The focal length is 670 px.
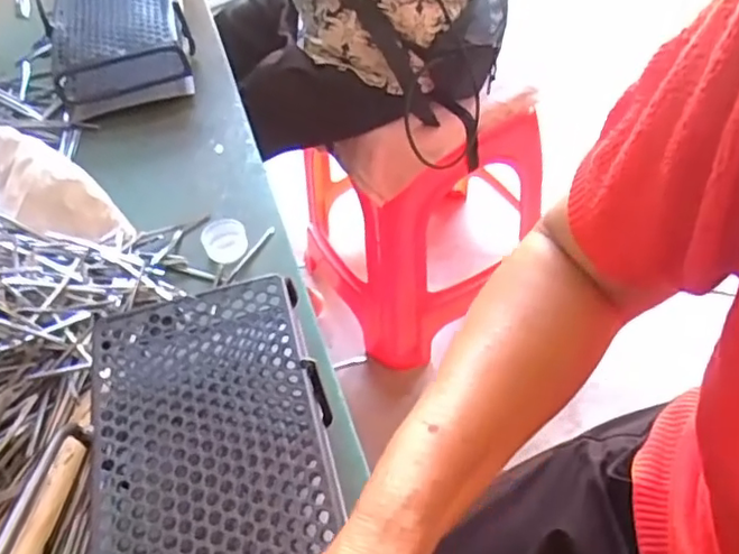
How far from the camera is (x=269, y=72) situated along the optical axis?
90.0 cm

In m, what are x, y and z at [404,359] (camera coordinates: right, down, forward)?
(0.066, 0.155, 1.266)

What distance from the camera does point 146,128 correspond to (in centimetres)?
80.3

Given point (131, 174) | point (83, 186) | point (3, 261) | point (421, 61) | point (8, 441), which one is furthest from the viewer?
point (421, 61)

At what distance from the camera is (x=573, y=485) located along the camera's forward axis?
1.572ft

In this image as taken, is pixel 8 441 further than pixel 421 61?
No

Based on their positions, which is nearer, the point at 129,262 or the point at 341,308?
the point at 129,262

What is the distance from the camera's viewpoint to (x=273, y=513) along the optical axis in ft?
1.281

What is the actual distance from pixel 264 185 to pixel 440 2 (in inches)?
14.05

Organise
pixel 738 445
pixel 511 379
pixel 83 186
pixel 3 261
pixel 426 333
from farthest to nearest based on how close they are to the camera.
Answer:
1. pixel 426 333
2. pixel 83 186
3. pixel 3 261
4. pixel 511 379
5. pixel 738 445

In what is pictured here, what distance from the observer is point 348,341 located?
130.1cm

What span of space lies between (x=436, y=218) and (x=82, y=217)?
0.998 m

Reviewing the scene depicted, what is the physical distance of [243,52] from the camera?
3.688 ft

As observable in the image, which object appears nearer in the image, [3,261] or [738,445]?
[738,445]

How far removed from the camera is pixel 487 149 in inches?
40.31

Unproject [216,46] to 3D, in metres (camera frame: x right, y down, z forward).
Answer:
(-0.203, -0.307, 0.898)

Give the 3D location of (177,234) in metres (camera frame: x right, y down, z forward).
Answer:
(-0.191, -0.042, 0.673)

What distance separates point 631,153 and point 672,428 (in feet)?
0.863

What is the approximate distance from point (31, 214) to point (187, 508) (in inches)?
15.73

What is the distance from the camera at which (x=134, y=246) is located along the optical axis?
0.641 meters

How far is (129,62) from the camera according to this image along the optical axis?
2.599 ft

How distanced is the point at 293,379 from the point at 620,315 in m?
0.209

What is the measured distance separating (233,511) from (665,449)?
298 millimetres
